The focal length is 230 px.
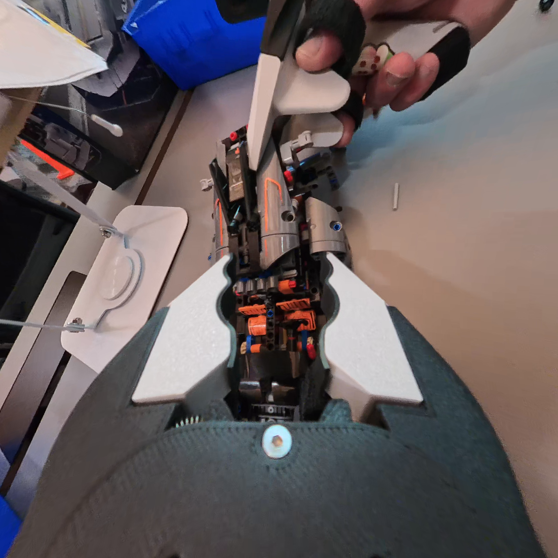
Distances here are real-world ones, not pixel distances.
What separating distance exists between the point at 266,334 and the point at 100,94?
430 mm

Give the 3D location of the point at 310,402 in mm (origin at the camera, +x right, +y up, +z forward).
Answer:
(18, -70, 134)

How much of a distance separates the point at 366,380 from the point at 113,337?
321 millimetres

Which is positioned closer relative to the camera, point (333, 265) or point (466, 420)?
point (466, 420)

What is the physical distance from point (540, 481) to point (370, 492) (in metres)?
0.153

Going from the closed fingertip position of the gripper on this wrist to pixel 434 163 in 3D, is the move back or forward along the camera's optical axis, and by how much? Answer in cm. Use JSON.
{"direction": "forward", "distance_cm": 4.1}

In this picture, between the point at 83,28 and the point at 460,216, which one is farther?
the point at 83,28

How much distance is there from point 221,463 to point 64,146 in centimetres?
47.9

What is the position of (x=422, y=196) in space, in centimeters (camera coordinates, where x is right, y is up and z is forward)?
(11.5, 6.7, 18.8)

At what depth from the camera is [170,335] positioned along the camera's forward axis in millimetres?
79

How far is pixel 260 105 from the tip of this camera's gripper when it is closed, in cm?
9.5

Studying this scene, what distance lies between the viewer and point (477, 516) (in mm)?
40

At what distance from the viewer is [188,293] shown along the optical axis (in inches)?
3.88

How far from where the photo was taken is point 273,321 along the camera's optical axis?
162 millimetres

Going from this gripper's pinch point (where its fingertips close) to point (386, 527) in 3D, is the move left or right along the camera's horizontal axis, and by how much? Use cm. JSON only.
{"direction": "right", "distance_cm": 1.8}

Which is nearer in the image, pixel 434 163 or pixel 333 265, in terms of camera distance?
pixel 333 265

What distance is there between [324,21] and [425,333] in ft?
0.641

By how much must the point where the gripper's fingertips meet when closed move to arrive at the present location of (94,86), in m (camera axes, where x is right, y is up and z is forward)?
(-0.260, 0.256, 0.178)

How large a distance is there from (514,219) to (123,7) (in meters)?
0.558

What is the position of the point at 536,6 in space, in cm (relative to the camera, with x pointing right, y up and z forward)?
(21.6, 22.8, 19.7)

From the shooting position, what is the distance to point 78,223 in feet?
1.433

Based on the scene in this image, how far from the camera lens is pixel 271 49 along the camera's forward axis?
14.0 centimetres

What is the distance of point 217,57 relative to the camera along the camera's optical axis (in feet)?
1.146

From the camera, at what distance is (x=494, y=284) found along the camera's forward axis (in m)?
0.151

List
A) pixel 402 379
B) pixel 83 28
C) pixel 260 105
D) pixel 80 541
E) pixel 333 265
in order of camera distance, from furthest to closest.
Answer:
pixel 83 28 > pixel 260 105 > pixel 333 265 > pixel 402 379 > pixel 80 541

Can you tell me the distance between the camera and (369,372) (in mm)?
67

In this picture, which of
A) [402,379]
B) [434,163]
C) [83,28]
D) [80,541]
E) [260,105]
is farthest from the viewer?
[83,28]
